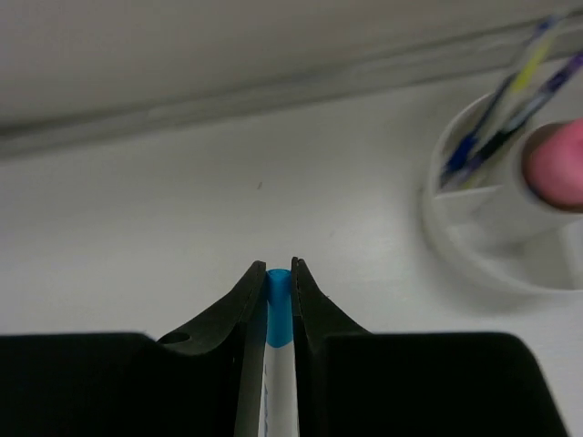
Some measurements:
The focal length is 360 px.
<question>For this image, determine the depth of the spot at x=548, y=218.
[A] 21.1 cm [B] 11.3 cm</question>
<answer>A</answer>
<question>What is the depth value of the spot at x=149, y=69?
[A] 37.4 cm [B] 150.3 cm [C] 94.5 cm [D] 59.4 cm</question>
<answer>A</answer>
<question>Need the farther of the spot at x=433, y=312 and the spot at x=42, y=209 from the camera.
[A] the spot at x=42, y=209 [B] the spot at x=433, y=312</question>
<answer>A</answer>
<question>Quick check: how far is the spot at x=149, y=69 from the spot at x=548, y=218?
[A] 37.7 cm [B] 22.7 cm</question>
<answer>A</answer>
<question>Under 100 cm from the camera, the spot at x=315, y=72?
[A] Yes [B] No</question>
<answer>A</answer>
